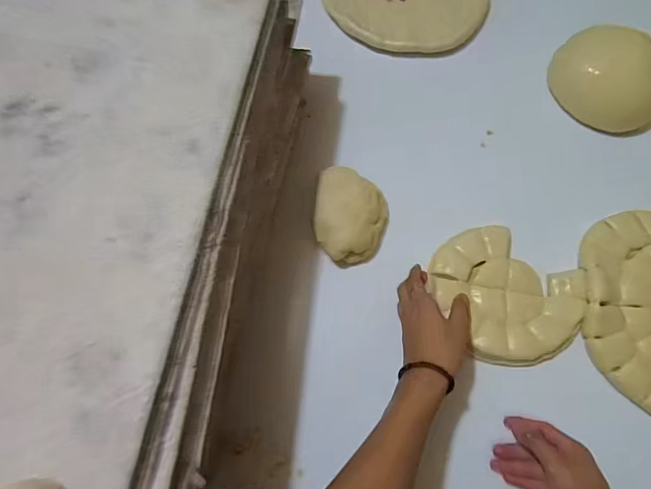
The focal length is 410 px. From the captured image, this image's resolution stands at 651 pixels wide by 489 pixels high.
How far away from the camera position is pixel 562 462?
47.9 centimetres

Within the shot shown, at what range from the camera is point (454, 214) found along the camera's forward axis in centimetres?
80.0

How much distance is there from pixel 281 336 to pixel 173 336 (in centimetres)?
31.3

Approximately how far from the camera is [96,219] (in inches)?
14.39

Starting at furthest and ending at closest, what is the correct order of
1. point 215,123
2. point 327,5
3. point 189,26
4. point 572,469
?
1. point 327,5
2. point 572,469
3. point 189,26
4. point 215,123

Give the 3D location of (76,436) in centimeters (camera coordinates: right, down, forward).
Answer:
(-18.2, 14.0, 32.5)

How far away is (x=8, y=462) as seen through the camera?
32.3 cm

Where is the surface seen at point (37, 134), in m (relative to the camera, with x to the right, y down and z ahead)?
(-0.267, -0.103, 0.391)

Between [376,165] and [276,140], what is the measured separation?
0.34 meters

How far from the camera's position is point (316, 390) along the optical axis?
713 mm

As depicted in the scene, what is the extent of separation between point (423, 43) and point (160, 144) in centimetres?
52.5

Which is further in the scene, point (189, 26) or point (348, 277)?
point (348, 277)

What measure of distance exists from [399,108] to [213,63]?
0.47 m

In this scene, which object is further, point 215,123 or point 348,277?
point 348,277

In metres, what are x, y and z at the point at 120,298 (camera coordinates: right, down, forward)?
(-0.163, 0.042, 0.343)

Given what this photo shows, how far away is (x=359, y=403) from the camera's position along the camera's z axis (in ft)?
2.42

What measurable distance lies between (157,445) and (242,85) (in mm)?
318

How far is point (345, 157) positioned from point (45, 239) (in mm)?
528

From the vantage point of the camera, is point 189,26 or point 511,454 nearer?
point 189,26

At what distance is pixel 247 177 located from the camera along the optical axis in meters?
0.41

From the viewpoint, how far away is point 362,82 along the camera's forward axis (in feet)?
2.54

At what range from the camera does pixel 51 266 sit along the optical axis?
14.02 inches

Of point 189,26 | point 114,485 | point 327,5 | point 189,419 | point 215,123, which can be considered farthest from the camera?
point 327,5
